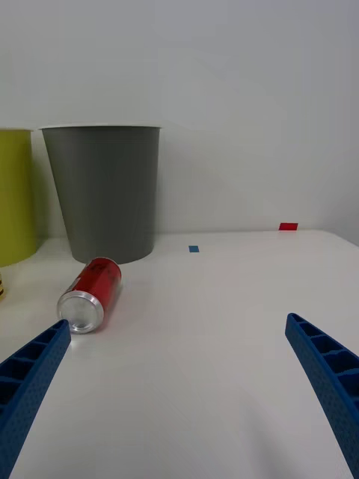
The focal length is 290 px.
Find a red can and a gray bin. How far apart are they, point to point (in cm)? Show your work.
Red can: pixel (92, 293), depth ≈ 31.9 cm
Gray bin: pixel (102, 191), depth ≈ 46.4 cm
Difference across the image ≈ 13.7 cm
Depth difference = 46.4 − 31.9 = 14.5 cm
Straight-line distance = √(difference across the image² + depth difference²) = √(13.7² + 14.5²) = 19.9 cm
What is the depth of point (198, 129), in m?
0.617
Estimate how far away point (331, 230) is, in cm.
71.6
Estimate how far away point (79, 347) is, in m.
0.308
